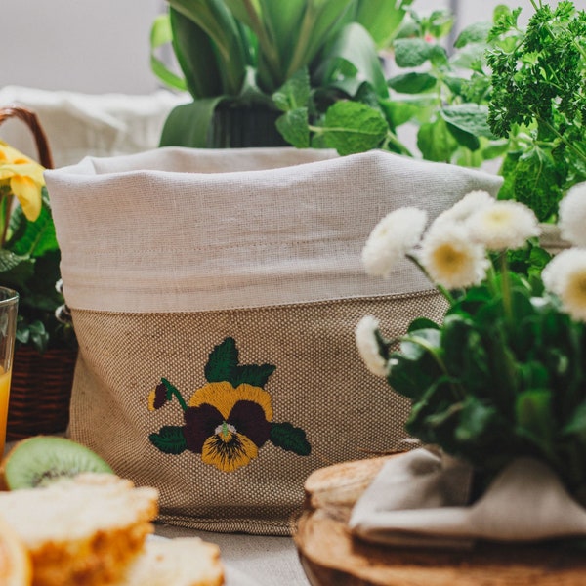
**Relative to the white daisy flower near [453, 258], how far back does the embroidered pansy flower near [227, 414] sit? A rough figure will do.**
~6 inches

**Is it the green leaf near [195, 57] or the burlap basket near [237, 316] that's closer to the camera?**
the burlap basket

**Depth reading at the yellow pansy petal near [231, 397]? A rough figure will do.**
~26 inches

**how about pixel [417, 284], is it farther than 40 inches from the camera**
nope

